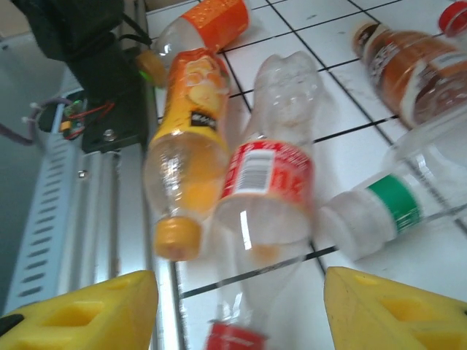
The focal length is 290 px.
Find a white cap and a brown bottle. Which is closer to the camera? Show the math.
White cap: at (359, 224), depth ≈ 16.5 cm
Brown bottle: at (417, 71), depth ≈ 21.6 cm
Depths: 16.5 < 21.6
Answer: white cap
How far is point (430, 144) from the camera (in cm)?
17.2
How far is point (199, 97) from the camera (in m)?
0.237
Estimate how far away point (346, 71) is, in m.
0.317
